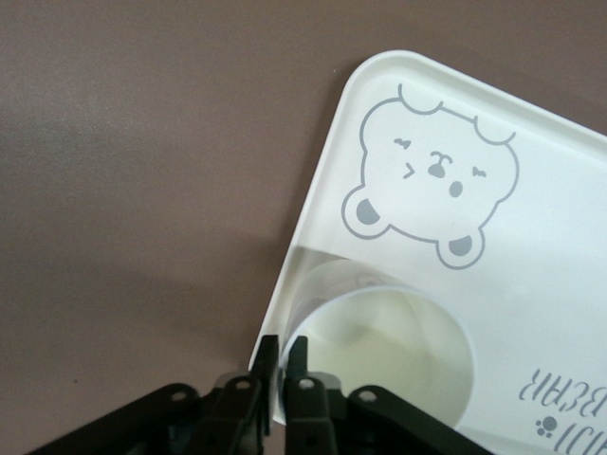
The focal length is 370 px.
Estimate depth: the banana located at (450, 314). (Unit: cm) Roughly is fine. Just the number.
not in the image
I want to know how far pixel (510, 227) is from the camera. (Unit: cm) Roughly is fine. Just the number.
22
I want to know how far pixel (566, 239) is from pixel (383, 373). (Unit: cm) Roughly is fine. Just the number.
15
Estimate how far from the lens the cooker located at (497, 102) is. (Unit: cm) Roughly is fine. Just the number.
not found
